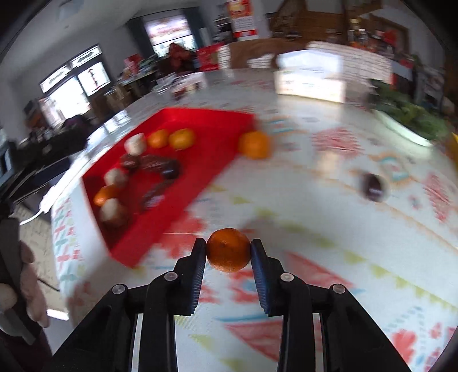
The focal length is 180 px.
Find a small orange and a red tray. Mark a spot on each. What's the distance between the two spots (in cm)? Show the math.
Small orange: pixel (228, 247), depth ~ 11.6 cm
Red tray: pixel (218, 131), depth ~ 26.8 cm
Offset in the image plane ~ 14.1 cm
Depth offset = 26.8 - 11.6 = 15.2 cm
Straight-line distance = sqrt(offset in the image plane**2 + depth offset**2) = sqrt(14.1**2 + 15.2**2) = 20.7 cm
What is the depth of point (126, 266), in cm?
15.6
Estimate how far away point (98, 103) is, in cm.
324.1
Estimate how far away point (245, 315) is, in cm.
10.9
